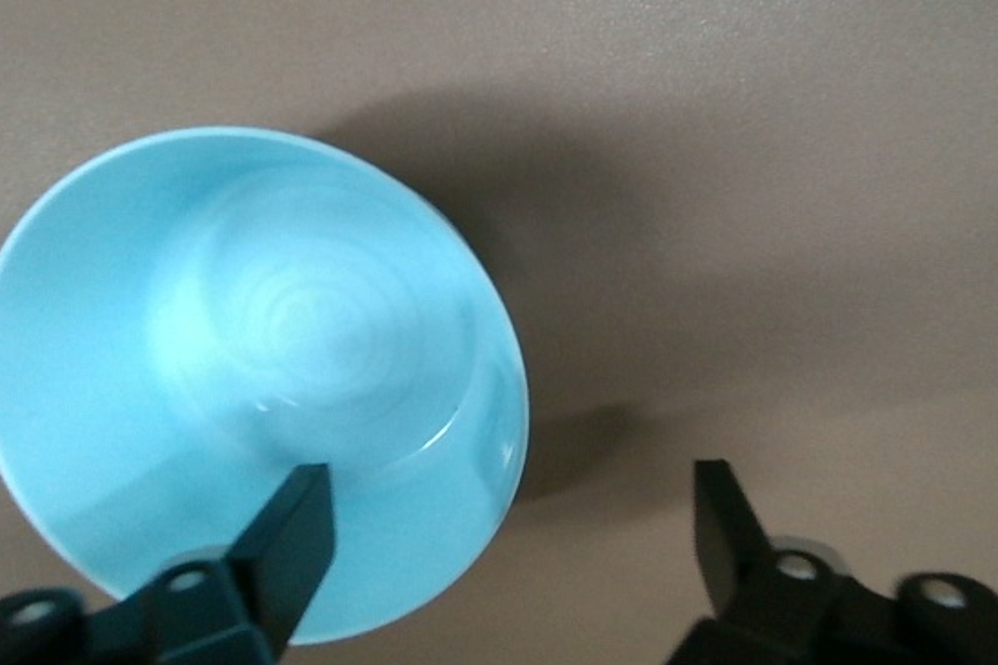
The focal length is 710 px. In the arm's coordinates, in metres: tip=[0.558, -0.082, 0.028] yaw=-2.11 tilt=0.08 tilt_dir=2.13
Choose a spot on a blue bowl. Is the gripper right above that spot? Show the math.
Blue bowl: pixel (226, 307)
Spot straight below the gripper: (514, 489)
Offset right in the picture ≈ -0.084 m
Offset up in the picture ≈ 0.033 m
Picture right, in the arm's axes = (cos(yaw), sin(yaw)) = (cos(-2.11), sin(-2.11)) = (-0.513, -0.858)
Picture up, in the arm's axes = (-sin(yaw), cos(yaw)) = (0.858, -0.513)
Move = offset right · picture right + offset up · picture up = -0.084 · (-0.513, -0.858) + 0.033 · (0.858, -0.513) = (0.071, 0.055) m
Goal = tip + move = (0.558, -0.082) + (0.071, 0.055) = (0.629, -0.027) m
Distance to move = √(0.071² + 0.055²) = 0.090 m
Lined up (within 0.02 m)? 0.090 ≥ 0.02, so no
